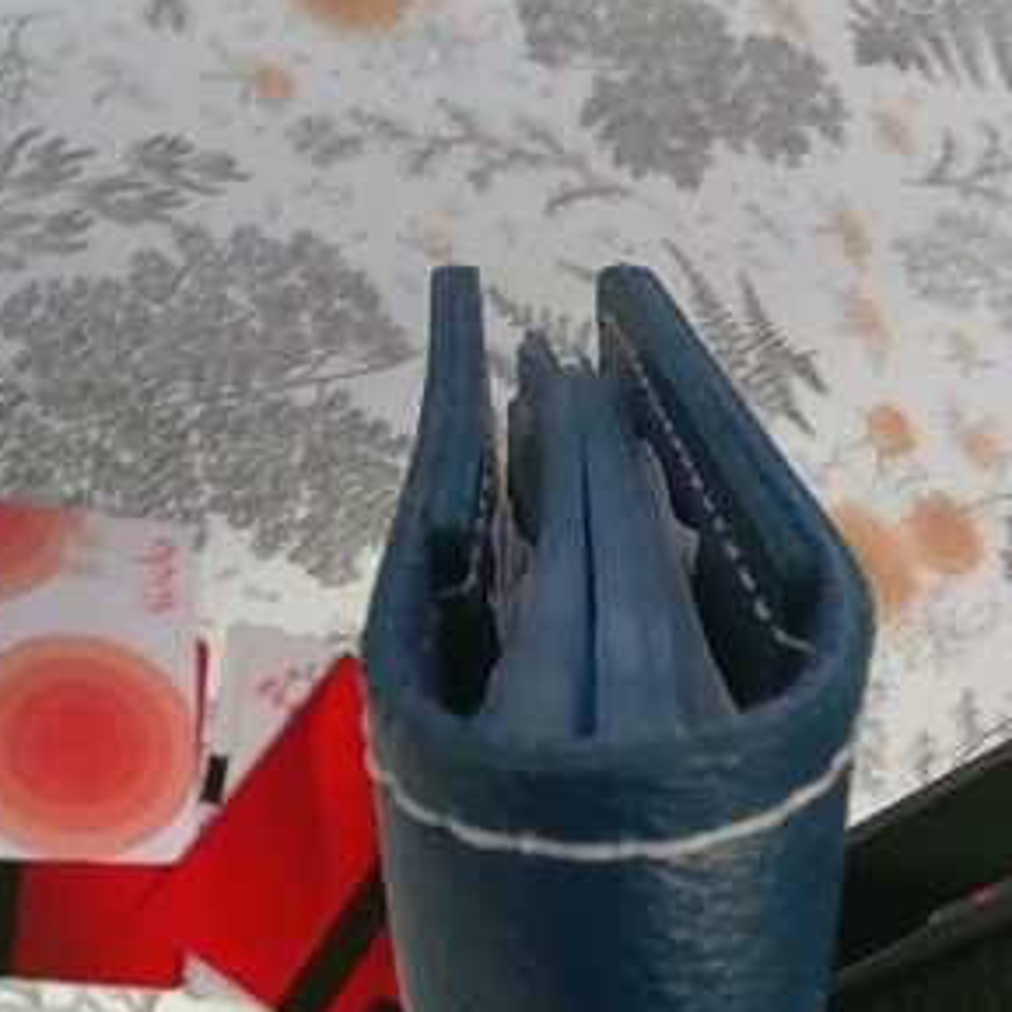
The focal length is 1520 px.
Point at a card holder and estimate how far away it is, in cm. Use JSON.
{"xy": [618, 625], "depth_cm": 5.7}
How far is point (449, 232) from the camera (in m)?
0.445
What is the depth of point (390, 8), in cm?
46.7
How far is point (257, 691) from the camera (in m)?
0.366
